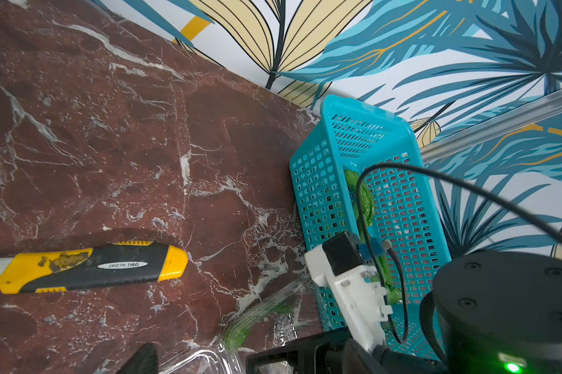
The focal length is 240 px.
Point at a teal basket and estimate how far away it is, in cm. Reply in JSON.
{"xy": [361, 136], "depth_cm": 40.8}
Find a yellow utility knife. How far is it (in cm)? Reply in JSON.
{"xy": [133, 262], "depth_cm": 21.3}
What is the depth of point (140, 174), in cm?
25.4
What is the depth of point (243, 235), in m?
0.309
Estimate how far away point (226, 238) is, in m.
0.295
